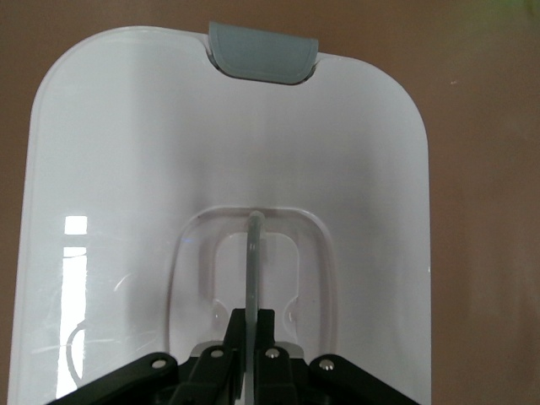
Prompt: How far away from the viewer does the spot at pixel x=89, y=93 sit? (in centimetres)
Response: 17.1 centimetres.

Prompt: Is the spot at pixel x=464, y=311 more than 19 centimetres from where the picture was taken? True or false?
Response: true

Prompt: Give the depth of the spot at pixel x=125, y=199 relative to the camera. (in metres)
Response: Roughly 0.182 metres from the viewpoint.

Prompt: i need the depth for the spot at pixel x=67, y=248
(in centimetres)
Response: The depth is 16.7 centimetres.

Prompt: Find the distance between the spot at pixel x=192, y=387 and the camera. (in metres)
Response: Close to 0.092 metres.

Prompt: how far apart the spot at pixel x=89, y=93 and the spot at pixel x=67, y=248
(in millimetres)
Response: approx 82 millimetres

